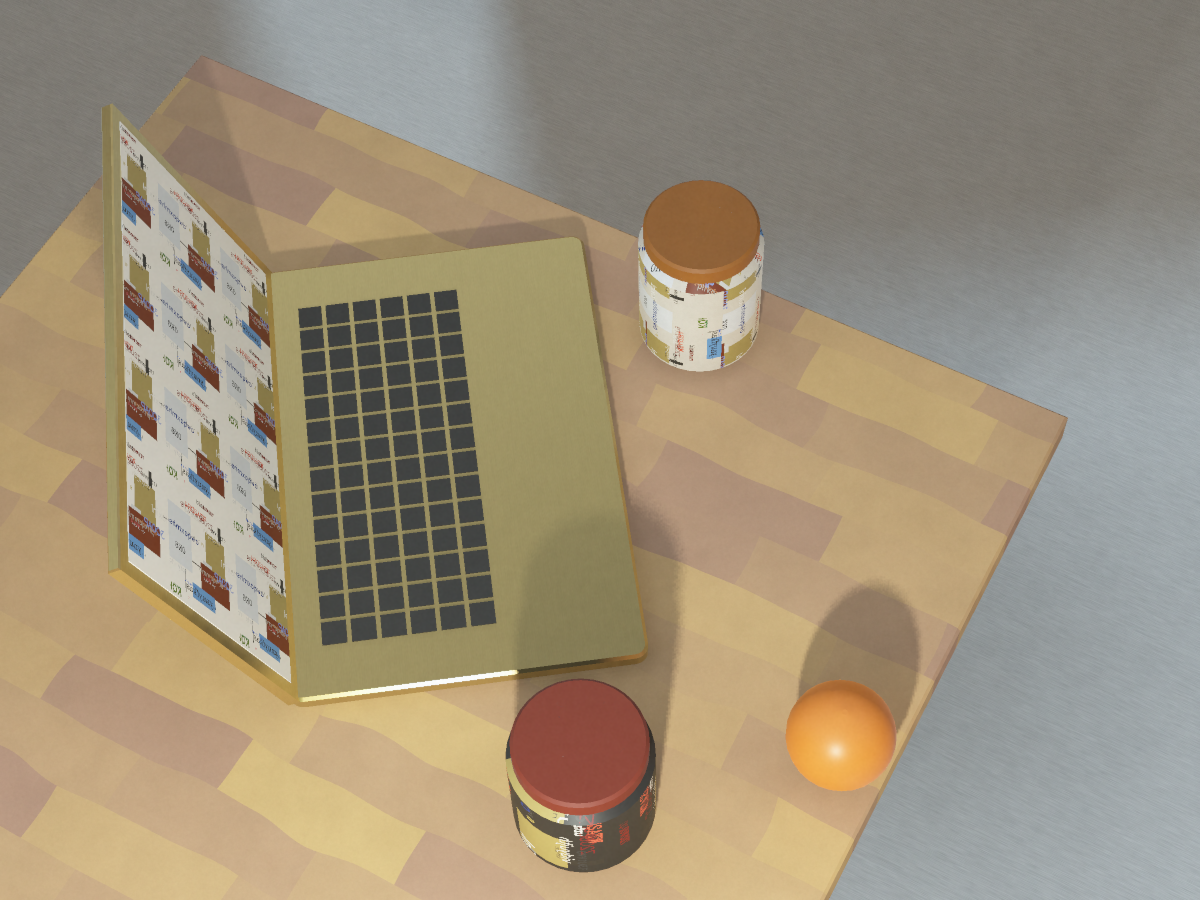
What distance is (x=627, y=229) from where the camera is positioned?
2411 mm

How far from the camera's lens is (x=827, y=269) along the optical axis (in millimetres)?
2375

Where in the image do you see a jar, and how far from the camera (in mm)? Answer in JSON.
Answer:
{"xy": [700, 275], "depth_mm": 1386}

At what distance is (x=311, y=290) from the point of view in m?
1.51

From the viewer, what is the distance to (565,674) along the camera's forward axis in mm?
1366

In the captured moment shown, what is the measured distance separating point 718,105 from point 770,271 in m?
0.24

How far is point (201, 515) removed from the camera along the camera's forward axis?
50.99 inches

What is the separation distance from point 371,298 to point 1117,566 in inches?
38.56

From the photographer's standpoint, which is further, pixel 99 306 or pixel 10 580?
pixel 99 306

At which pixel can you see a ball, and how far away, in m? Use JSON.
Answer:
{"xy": [841, 735], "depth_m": 1.270}

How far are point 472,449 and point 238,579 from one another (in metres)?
0.20

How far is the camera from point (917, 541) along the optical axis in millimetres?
1409

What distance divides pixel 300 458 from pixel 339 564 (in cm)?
8.7

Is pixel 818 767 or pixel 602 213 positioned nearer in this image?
pixel 818 767

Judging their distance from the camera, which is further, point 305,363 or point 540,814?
point 305,363

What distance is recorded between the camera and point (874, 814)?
2.04 metres

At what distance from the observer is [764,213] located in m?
2.42

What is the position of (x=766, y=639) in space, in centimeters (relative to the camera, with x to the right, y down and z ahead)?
(10.6, 12.1, 137.5)

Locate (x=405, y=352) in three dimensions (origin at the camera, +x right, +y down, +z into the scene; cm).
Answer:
(-13.4, -6.7, 148.1)
